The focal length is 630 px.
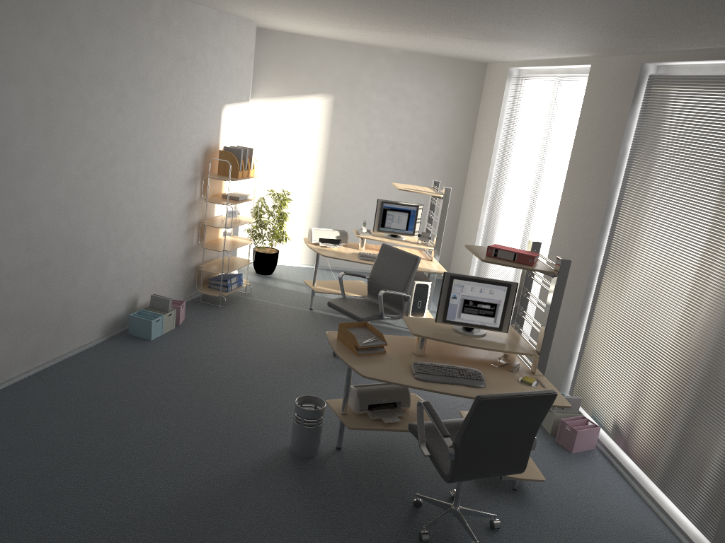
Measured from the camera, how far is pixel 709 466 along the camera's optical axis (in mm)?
3900

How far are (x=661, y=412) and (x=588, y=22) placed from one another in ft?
8.72

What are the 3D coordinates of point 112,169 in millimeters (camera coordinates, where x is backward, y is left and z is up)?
(-5255, 2089, 856)

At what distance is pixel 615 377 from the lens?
16.2ft

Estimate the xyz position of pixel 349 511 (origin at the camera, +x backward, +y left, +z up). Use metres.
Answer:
(-3.79, 0.08, -1.45)

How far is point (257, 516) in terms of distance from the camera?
11.9ft

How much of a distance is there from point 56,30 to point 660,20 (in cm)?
388

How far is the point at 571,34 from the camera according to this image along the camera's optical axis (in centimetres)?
429

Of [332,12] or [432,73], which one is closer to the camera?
[332,12]

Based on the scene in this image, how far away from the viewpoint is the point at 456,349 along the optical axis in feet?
14.9

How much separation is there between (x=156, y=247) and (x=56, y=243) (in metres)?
1.31

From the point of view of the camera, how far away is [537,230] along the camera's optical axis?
6550 millimetres

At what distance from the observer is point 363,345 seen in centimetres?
421

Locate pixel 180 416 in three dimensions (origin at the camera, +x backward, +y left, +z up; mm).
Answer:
(-4556, 1323, -1051)

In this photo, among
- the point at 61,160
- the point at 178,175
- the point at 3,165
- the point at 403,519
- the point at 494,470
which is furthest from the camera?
the point at 178,175

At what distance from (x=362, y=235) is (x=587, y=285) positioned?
2.57 m

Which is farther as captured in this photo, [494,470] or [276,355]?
[276,355]

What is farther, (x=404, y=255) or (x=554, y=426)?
(x=404, y=255)

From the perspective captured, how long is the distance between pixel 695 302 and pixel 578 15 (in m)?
2.03

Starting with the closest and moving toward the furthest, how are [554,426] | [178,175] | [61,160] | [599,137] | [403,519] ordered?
[403,519]
[61,160]
[554,426]
[599,137]
[178,175]

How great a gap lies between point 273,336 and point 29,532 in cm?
313

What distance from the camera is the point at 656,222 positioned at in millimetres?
4618

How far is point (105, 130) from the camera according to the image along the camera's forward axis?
507 cm
